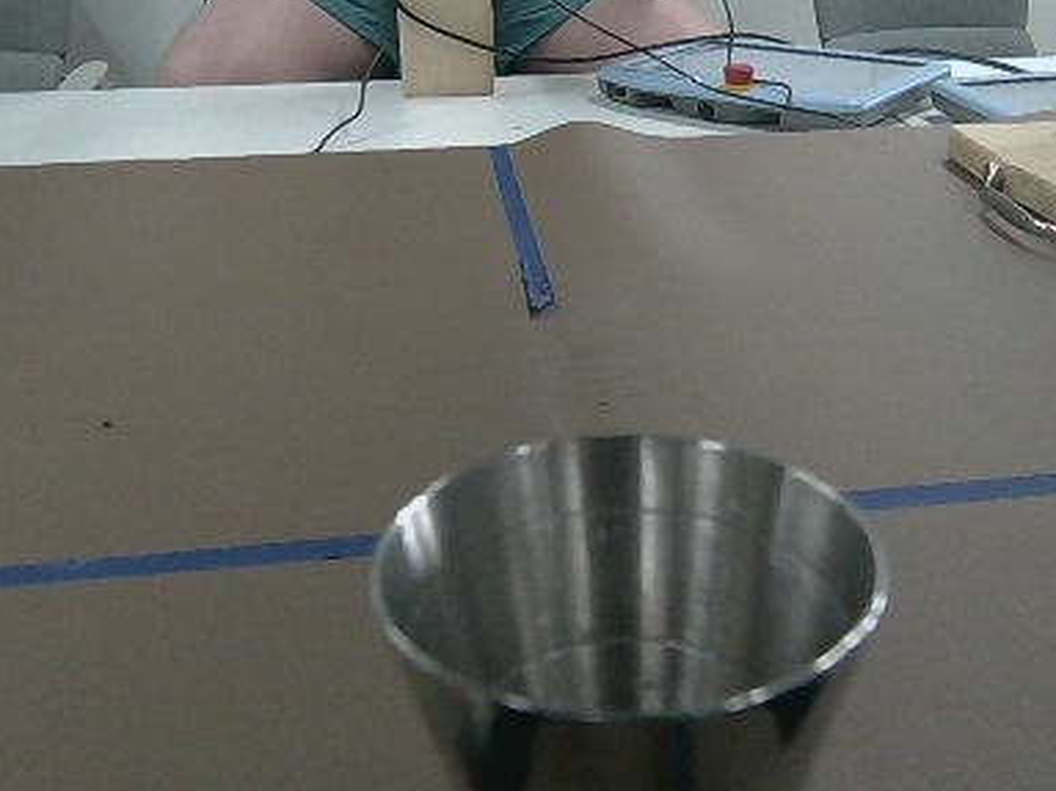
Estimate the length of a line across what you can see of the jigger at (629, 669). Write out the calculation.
True size: about 3.8 cm
Opposite edges: (406, 669), (850, 669)
Size in pixels = 850 - 406 = 444 px
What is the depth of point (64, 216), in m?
0.603
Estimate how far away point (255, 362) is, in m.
0.447
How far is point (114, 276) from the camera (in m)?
0.527
